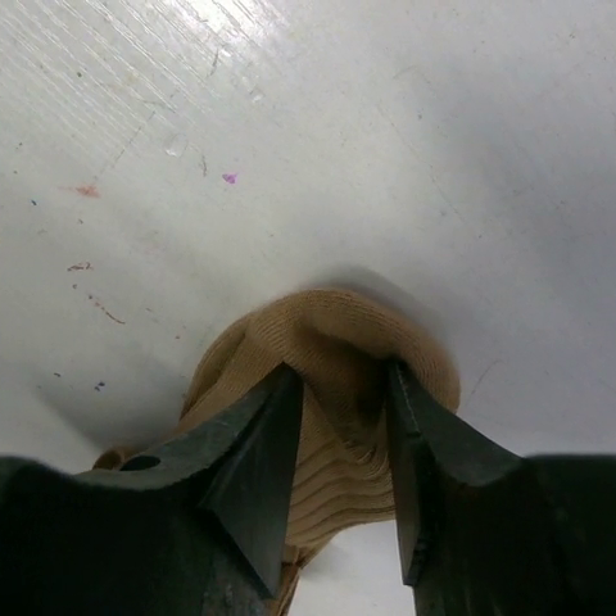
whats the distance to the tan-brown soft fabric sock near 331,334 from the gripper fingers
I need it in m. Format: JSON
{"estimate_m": 0.013}

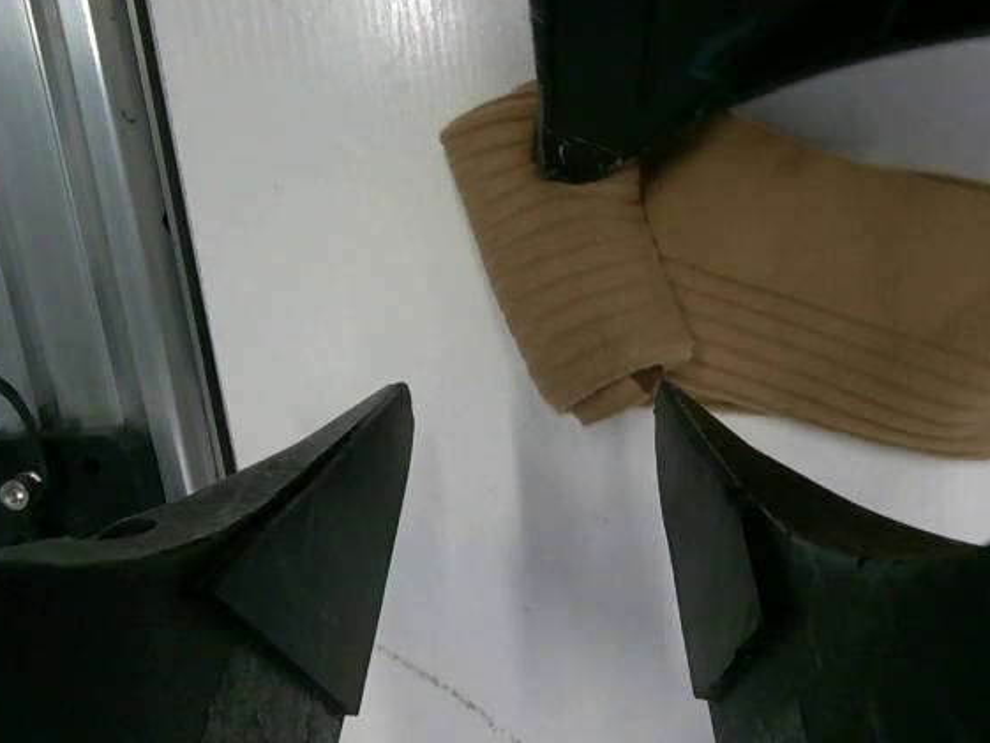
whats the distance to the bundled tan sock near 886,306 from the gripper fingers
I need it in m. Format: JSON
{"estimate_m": 0.106}

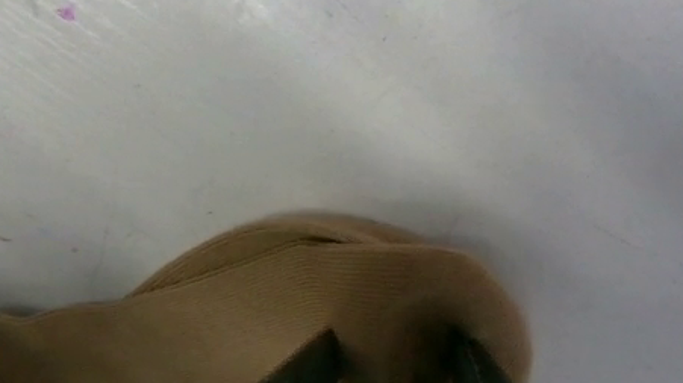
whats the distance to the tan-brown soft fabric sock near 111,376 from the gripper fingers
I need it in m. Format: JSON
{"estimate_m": 0.082}

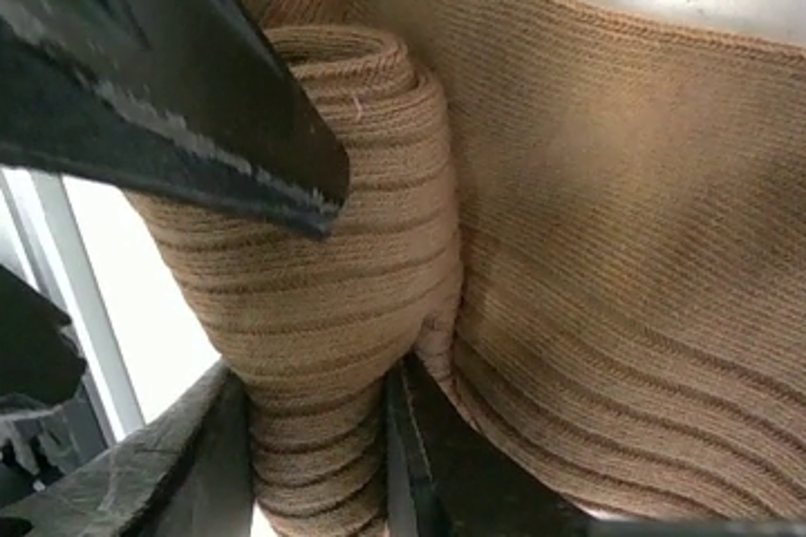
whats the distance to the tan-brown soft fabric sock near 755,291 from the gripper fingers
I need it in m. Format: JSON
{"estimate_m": 0.073}

